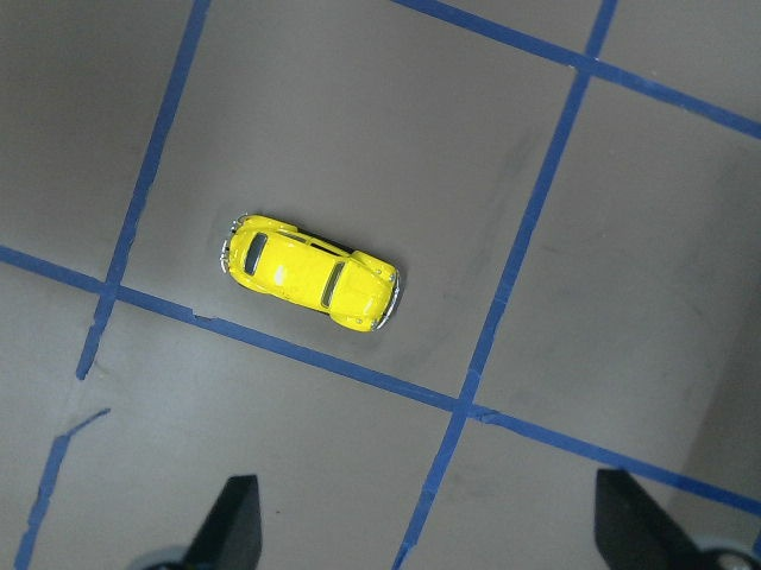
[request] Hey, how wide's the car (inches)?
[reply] Around 1.7 inches
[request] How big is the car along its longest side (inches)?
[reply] Around 4.6 inches
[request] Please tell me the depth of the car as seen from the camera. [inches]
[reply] Around 13.0 inches
